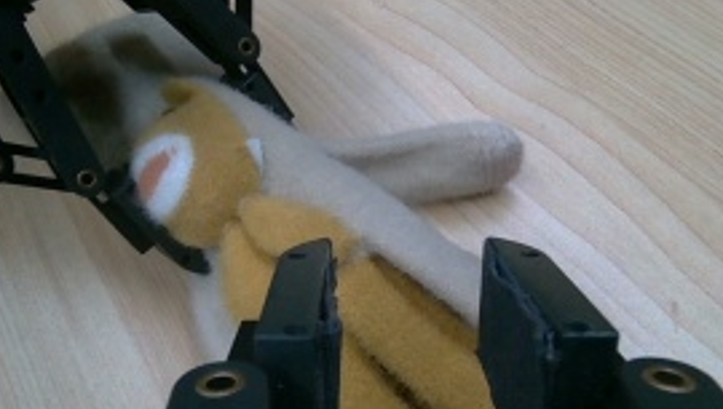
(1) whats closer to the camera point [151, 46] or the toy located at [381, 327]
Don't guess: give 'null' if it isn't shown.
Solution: The toy located at [381, 327].
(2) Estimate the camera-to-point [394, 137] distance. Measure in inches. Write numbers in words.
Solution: Seven inches.
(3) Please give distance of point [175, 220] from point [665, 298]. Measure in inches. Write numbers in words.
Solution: Six inches.
